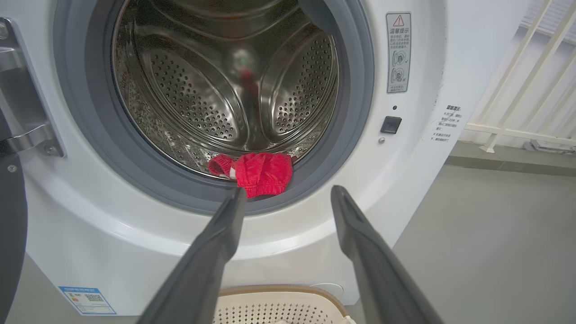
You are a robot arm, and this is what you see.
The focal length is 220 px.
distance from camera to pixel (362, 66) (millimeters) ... 239
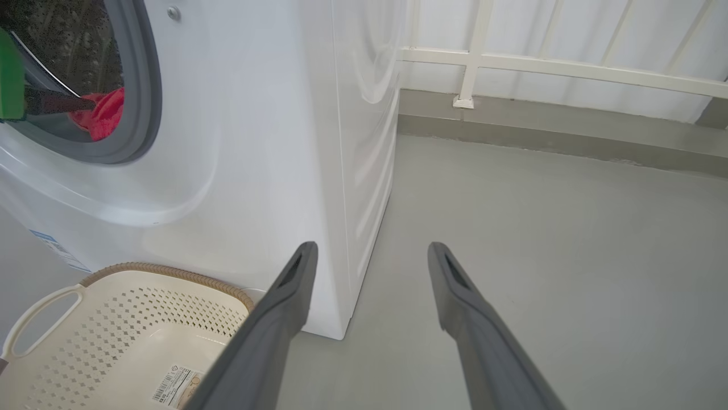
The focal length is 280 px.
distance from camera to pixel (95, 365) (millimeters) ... 422
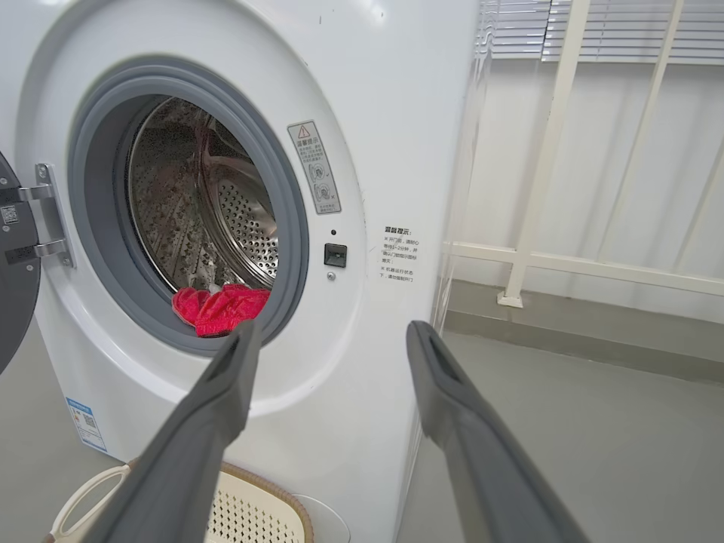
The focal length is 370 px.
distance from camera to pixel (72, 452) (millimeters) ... 652
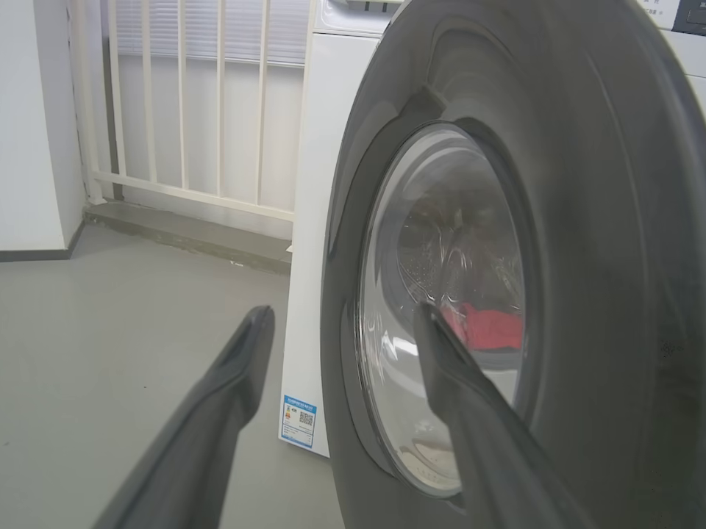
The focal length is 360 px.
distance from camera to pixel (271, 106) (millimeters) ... 1532
